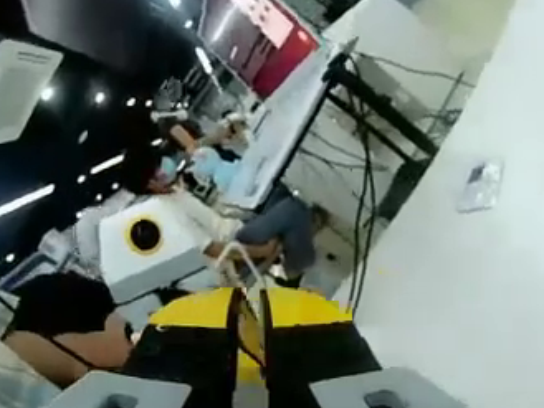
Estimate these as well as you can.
Query: Where along the depth axis is the surface at [450, 40], counting from the camera?
Result: Its depth is about 2.21 metres.
Query: Give the 3D distance separating the surface at [475, 299] and the surface at [336, 192].
Result: That's roughly 1.63 metres.
Query: Find which of the surface at [23, 65] and the surface at [511, 243] lies farther from the camera.
Result: The more distant is the surface at [23, 65].
Query: In this picture, how far from the camera is the surface at [475, 299]?
Result: Its depth is about 0.26 metres.
Query: What's the range from the camera to the surface at [336, 192]?
Result: Depth: 1.88 metres.
Query: Give me the direct distance from the surface at [450, 40] to the surface at [23, 65].
Result: It comes to 3.24 metres.
Query: What distance is the surface at [296, 271] from the camera at?
Result: The camera is 1.77 metres from the surface at [296, 271].
Query: What's the camera depth reading for the surface at [286, 192]?
Result: Looks like 1.69 metres.
